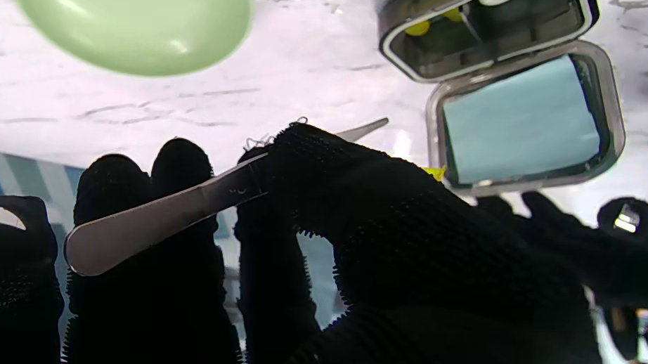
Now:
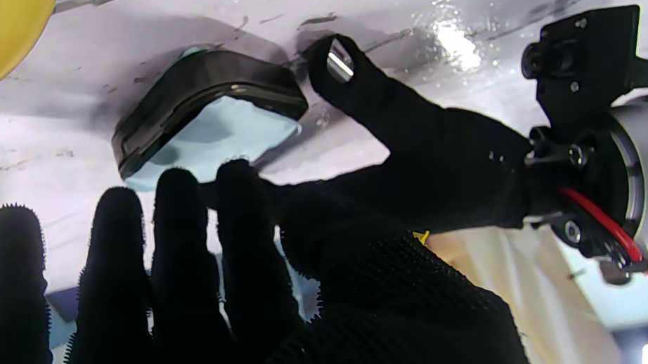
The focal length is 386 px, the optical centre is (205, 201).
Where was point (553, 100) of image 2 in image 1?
out of view
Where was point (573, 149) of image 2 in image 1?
out of view
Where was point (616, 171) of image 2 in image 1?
out of view
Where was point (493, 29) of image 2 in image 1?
out of view
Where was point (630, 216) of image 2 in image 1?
out of view
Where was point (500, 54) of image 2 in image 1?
out of view
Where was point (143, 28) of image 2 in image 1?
out of view
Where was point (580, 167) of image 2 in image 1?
out of view
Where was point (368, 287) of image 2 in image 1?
on the gripper
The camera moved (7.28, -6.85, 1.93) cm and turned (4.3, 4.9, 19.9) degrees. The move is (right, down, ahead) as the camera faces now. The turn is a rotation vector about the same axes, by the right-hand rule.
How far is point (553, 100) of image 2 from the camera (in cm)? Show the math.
In image 1: out of view, so can't triangulate
Depth by eye ≈ 18.6 cm
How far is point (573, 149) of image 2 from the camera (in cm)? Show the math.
In image 1: out of view, so can't triangulate
Depth by eye ≈ 17.6 cm
